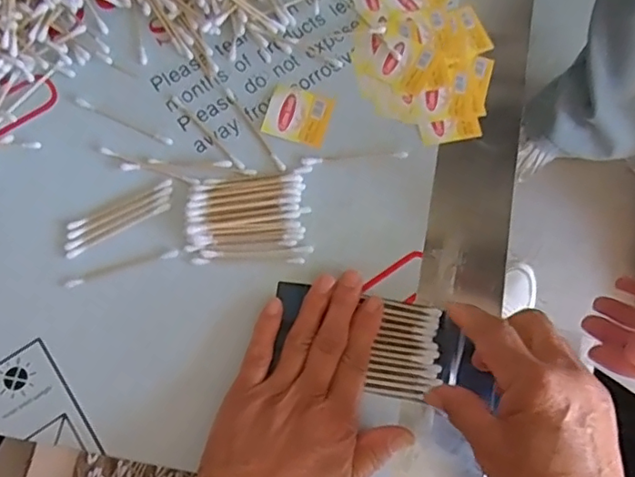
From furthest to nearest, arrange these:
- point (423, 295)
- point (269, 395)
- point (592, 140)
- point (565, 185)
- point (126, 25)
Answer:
1. point (565, 185)
2. point (592, 140)
3. point (126, 25)
4. point (423, 295)
5. point (269, 395)

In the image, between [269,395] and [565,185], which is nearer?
[269,395]

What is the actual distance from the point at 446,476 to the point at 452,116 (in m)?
0.240

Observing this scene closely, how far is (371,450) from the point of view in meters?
0.328

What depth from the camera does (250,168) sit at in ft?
1.261

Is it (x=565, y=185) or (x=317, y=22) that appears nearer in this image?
(x=317, y=22)

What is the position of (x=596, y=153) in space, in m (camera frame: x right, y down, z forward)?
(0.395, -0.120, 0.800)

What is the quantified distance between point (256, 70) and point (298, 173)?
0.085 meters

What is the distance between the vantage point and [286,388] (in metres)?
0.331

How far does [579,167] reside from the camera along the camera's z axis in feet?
2.844

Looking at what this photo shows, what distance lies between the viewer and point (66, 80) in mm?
396

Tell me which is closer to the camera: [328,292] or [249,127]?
[328,292]

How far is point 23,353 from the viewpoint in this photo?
1.154 feet

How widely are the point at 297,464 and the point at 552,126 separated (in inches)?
26.31

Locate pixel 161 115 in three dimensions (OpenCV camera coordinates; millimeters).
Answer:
(-108, -85, 391)

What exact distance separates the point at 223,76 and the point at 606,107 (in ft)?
1.895

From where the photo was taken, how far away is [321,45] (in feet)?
1.355

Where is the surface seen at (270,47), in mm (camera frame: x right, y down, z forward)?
(-34, -137, 407)

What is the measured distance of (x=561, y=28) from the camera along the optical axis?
989 mm

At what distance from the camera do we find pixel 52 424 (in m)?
0.343

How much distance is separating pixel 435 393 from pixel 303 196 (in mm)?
150

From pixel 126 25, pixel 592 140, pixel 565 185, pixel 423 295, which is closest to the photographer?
pixel 423 295

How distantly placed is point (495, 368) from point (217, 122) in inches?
9.52
